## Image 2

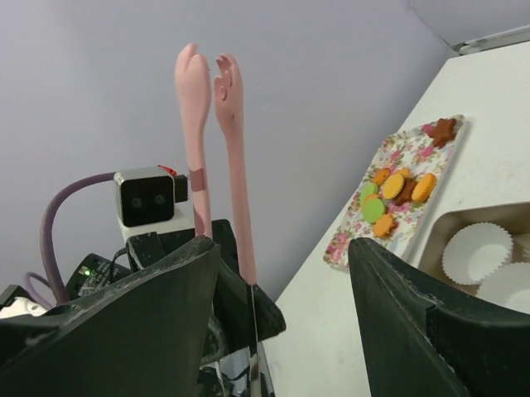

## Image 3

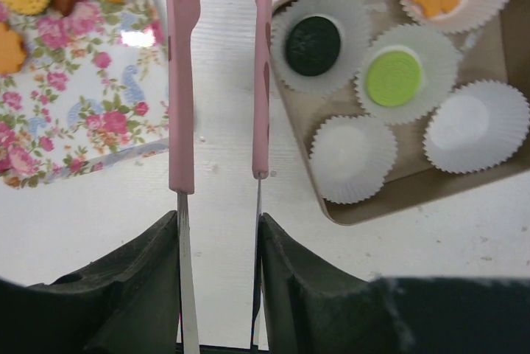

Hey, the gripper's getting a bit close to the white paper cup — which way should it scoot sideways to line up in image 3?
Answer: right
